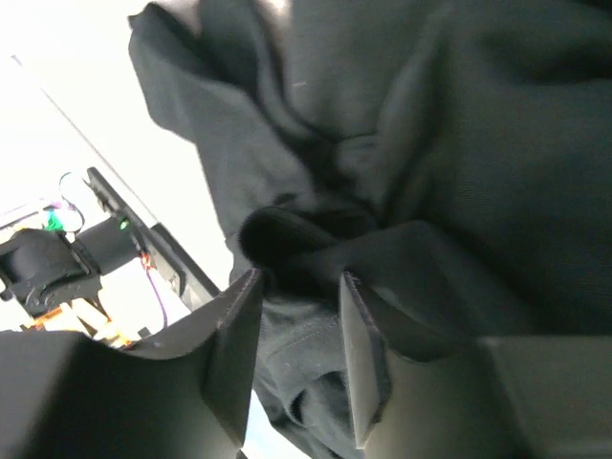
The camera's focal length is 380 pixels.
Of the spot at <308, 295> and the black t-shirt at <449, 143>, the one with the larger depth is the spot at <308, 295>.
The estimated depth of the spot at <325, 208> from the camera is 14.8 centimeters.
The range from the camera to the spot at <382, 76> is 11.6 centimeters.
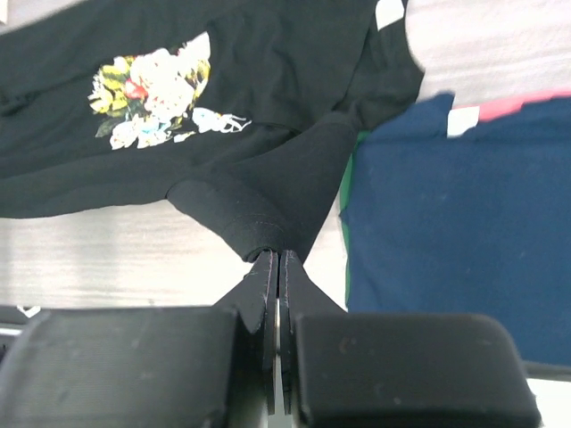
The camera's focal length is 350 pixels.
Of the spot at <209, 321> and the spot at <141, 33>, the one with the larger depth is the spot at <141, 33>.
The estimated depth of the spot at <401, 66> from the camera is 38.7 centimeters.
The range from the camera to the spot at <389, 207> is 33.2 centimeters.
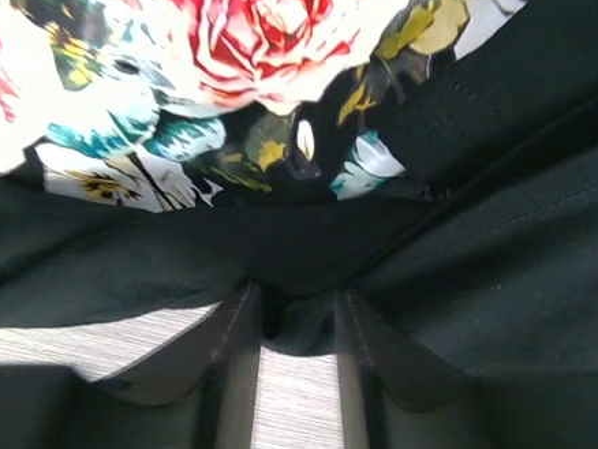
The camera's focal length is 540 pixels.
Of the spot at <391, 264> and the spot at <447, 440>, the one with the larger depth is the spot at <391, 264>.
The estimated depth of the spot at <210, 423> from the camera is 6.5 centimeters.
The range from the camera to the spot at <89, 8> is 11.6 centimeters.
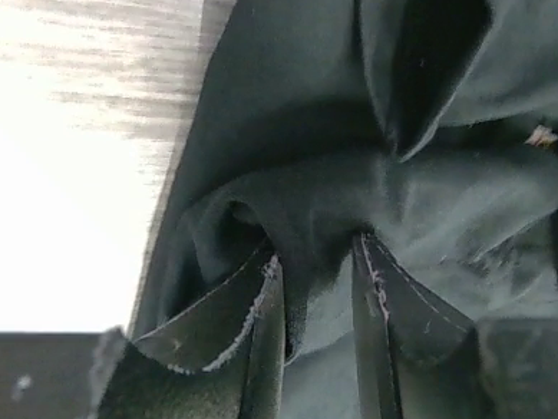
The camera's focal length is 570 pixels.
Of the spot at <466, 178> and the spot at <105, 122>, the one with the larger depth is the spot at <466, 178>.
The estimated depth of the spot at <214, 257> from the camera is 15.4 centimeters.
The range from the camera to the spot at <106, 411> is 3.5 centimeters.
